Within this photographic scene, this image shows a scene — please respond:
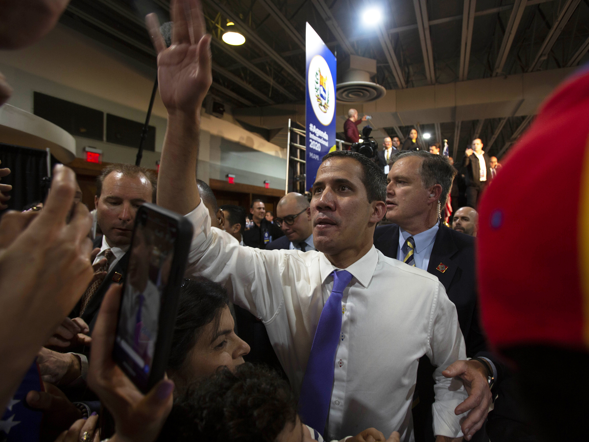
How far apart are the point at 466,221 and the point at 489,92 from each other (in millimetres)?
6327

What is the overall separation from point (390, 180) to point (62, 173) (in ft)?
7.94

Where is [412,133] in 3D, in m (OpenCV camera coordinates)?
(2.34, -1.74, 6.52)

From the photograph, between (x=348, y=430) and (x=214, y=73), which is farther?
(x=214, y=73)

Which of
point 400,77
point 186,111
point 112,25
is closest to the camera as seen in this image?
point 186,111

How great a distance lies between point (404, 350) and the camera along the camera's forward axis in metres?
1.40

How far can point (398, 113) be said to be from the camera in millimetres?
9725

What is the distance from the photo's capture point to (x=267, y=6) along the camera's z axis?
19.8 ft

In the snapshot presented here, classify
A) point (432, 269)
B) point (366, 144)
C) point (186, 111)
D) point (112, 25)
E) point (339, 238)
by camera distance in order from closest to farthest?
point (186, 111)
point (339, 238)
point (432, 269)
point (366, 144)
point (112, 25)

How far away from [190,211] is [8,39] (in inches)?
26.2

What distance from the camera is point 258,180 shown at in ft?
39.1

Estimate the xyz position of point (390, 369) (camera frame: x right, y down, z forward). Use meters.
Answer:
(0.40, 0.62, 1.38)

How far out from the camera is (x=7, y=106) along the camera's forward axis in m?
4.46

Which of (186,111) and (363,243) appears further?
(363,243)

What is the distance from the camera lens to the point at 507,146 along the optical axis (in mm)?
12929

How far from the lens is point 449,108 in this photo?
9.19 metres

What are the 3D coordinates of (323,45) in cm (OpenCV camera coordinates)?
(36, -214, 410)

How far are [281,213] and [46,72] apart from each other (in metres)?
5.58

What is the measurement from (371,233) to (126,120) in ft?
25.4

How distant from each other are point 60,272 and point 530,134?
0.61 m

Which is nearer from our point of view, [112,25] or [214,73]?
[112,25]

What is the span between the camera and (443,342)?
4.82ft

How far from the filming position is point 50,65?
253 inches
